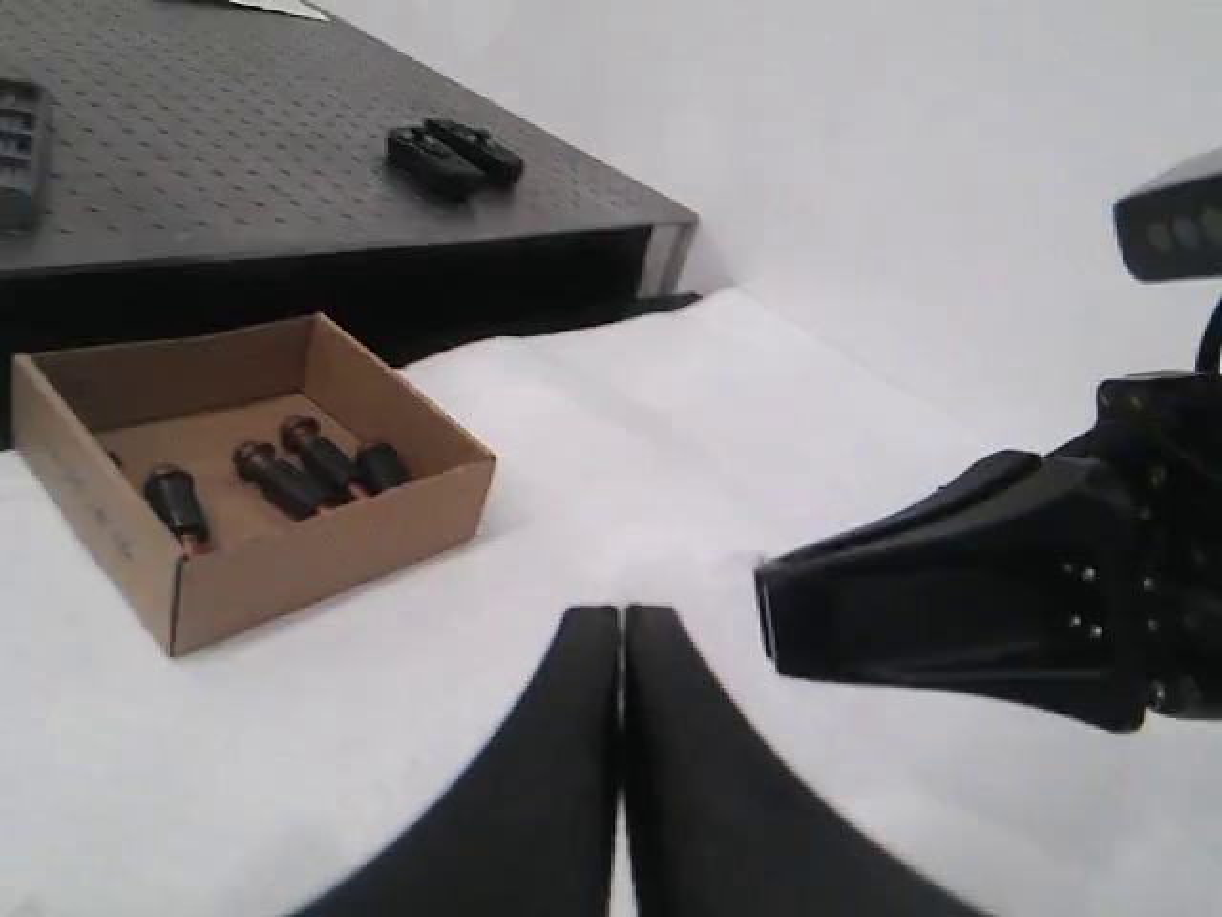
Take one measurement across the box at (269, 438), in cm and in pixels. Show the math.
Real size ≈ 15.8 cm
Edge pixels: (68, 519), (406, 384)
Size in pixels = √((406 - 68)² + (519 - 384)²) = 364 px
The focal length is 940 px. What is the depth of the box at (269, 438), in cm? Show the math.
Depth = focal length × real size / size in pixels = 940 × 15.8 / 364 = 40.8 cm
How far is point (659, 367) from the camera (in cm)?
69.0
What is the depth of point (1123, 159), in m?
0.63
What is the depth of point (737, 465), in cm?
59.7
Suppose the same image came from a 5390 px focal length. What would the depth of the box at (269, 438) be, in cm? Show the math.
Depth = focal length × real size / size in pixels = 5390 × 15.8 / 364 = 234.0 cm
